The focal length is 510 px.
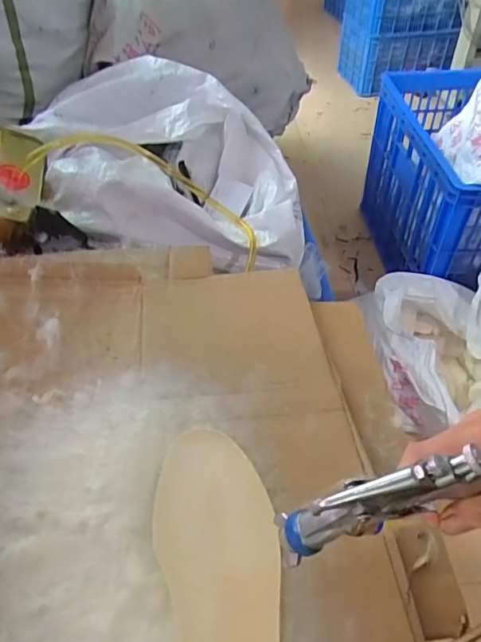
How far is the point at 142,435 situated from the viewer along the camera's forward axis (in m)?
0.466

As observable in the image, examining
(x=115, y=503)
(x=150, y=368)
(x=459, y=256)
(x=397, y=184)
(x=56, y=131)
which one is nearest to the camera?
(x=115, y=503)

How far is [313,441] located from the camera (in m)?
0.468

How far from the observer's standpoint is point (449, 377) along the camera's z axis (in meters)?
1.315

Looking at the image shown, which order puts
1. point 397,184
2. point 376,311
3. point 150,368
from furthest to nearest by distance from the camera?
point 397,184 > point 376,311 > point 150,368

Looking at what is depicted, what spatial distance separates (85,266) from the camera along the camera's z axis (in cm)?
61.2

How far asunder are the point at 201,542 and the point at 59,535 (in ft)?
0.375

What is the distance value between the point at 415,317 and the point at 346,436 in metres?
0.945

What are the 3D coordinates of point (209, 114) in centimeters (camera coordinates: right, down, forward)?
(-5.1, -33.8, 84.0)

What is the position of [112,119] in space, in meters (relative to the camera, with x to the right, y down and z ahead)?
(-0.215, -0.338, 0.862)

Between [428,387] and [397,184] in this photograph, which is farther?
[397,184]

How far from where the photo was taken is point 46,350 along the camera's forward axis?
53.5 centimetres

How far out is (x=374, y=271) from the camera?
173.0 centimetres

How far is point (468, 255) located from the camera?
4.438ft

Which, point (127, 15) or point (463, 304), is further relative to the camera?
point (463, 304)

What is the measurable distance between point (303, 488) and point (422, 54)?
2591 mm

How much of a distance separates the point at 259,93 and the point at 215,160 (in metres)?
0.422

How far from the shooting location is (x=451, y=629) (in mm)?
396

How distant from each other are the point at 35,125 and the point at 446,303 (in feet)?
3.340

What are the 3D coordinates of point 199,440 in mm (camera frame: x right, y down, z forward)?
(-36, 106, 453)

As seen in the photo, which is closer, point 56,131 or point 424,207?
point 56,131

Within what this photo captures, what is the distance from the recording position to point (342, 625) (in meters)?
0.365

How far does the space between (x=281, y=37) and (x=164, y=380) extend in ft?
3.187
